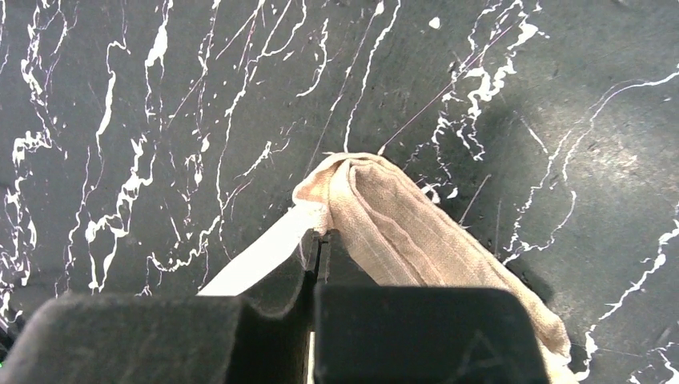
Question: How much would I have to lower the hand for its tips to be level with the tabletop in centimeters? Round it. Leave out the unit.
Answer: 4

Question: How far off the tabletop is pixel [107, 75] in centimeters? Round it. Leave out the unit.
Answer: 0

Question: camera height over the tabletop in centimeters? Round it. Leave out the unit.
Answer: 16

